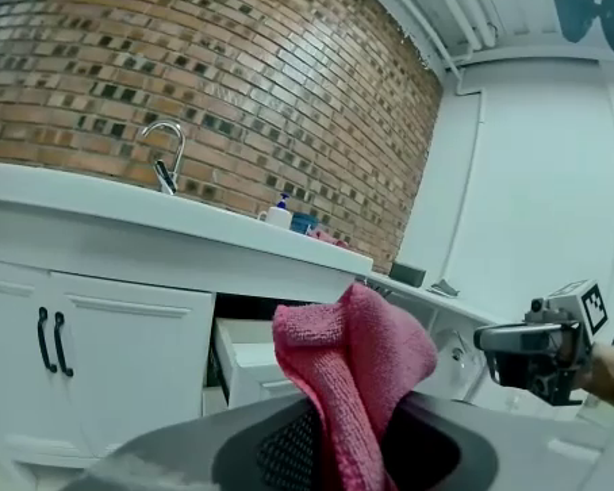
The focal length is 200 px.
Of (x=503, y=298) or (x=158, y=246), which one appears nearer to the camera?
(x=158, y=246)

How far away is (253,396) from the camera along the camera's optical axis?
19.8 cm

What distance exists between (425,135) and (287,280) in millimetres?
1573

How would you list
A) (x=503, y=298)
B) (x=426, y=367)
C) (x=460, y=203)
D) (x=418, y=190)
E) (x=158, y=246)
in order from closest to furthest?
(x=426, y=367) < (x=158, y=246) < (x=503, y=298) < (x=460, y=203) < (x=418, y=190)

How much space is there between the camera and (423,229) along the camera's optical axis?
1.28 m

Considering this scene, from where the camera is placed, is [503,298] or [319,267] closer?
[319,267]

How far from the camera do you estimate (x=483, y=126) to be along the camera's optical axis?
3.433ft

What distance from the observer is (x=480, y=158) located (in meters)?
1.04

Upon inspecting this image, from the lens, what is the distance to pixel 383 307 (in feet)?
0.29

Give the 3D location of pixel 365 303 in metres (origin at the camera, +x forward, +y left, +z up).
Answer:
(0.088, -0.027, -0.027)

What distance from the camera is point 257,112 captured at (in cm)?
77.2

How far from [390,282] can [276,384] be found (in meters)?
0.60

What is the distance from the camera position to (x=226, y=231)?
0.33 metres

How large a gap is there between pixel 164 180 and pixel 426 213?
144.4 centimetres

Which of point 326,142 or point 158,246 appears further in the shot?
point 326,142

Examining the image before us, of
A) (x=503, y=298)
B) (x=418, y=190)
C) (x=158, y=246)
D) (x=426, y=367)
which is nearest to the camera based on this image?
(x=426, y=367)

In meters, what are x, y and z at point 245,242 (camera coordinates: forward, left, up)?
(0.345, 0.103, 0.006)

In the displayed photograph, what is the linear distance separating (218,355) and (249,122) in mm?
804

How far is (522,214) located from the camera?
30.72 inches

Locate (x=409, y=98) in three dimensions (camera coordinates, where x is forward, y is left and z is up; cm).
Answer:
(116.9, -64.0, 103.8)

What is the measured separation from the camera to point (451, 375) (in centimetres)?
51.9

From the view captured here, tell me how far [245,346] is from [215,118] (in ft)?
2.54

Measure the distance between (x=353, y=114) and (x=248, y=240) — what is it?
988 mm
